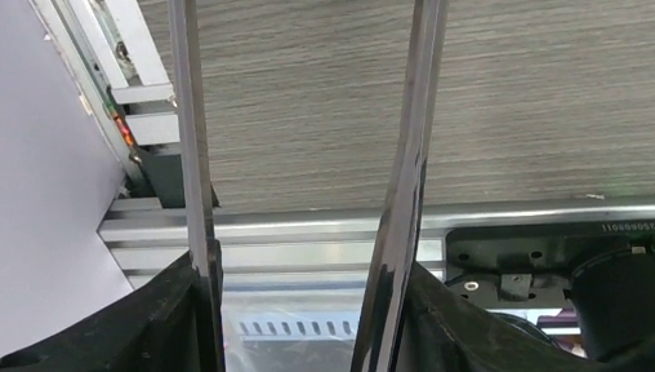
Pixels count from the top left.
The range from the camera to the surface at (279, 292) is 38 centimeters.
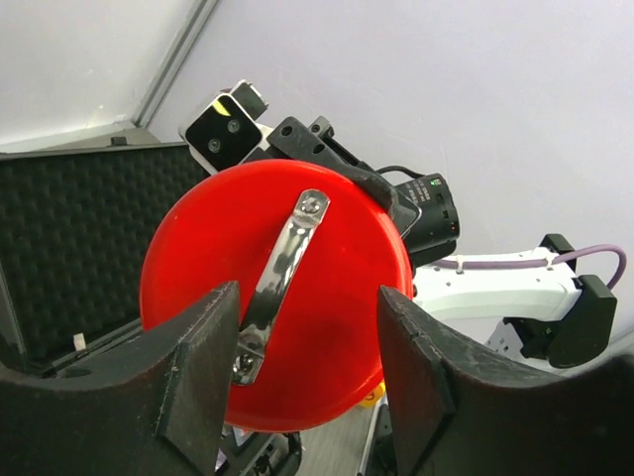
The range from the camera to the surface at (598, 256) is 72 centimeters.
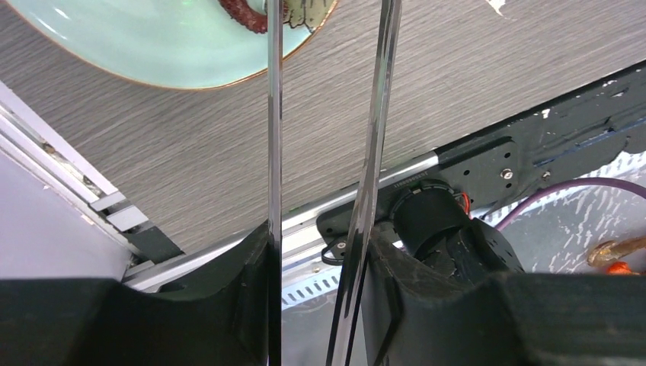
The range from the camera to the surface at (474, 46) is 25 centimeters.
